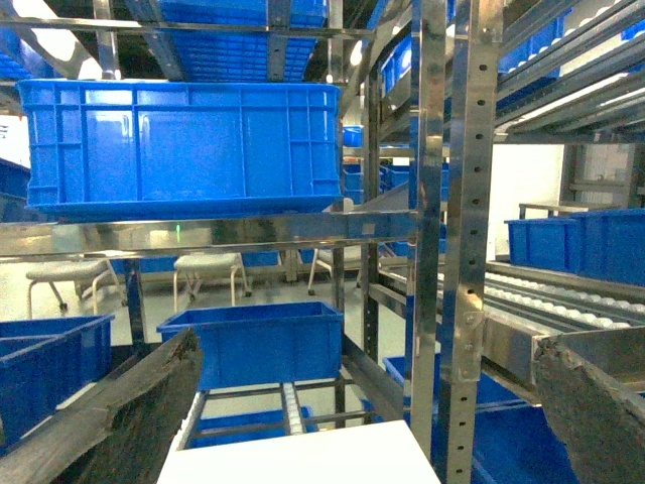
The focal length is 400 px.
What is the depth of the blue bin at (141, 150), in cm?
52.5
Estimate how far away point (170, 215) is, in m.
0.560
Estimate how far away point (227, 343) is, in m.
1.026
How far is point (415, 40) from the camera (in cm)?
58.0
